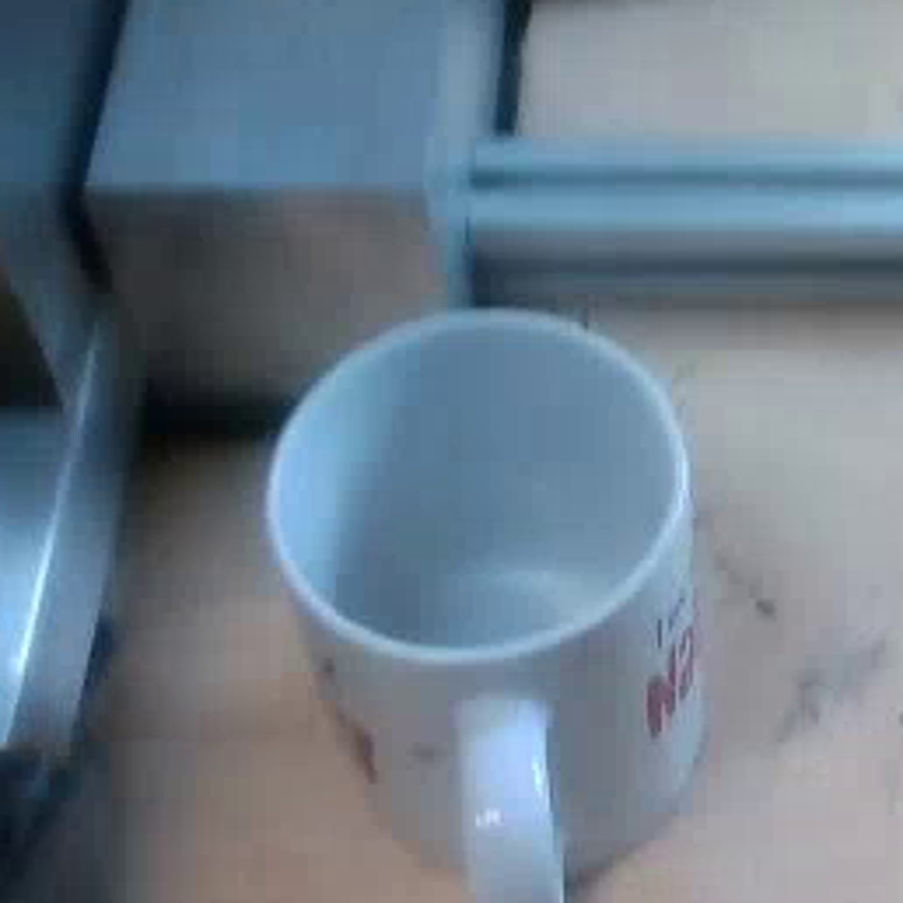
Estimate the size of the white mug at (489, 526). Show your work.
Actual size ≈ 12.2 cm
Endpoints: (420, 323), (605, 862)
Apparent size = sqrt((605 - 420)^2 + (862 - 323)^2) = 570 px
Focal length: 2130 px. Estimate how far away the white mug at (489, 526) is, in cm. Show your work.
Depth = focal length * actual size / apparent size = 2130 * 12.2 / 570 = 45.6 cm
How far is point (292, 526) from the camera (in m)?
0.41
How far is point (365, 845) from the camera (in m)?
0.47
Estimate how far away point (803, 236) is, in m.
0.54
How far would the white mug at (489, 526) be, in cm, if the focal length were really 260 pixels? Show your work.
Depth = focal length * actual size / apparent size = 260 * 12.2 / 570 = 5.6 cm
